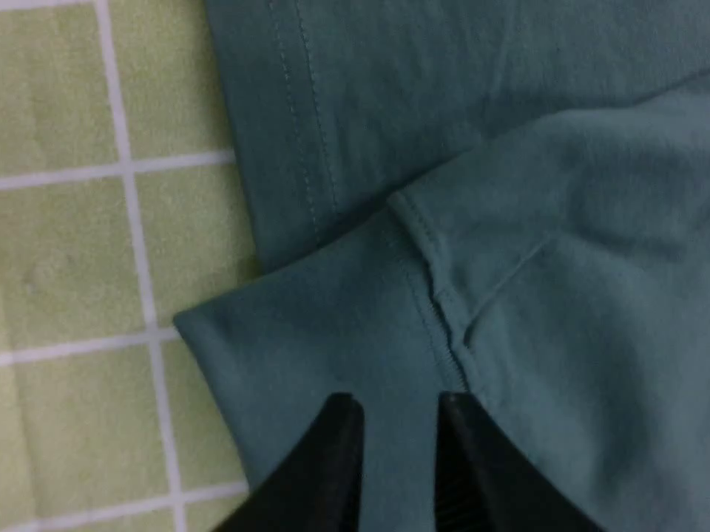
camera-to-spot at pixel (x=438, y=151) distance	16.6cm
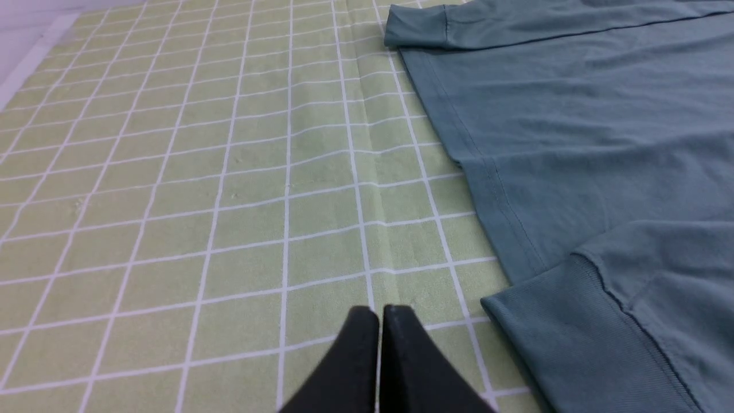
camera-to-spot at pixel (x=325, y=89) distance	45.6cm
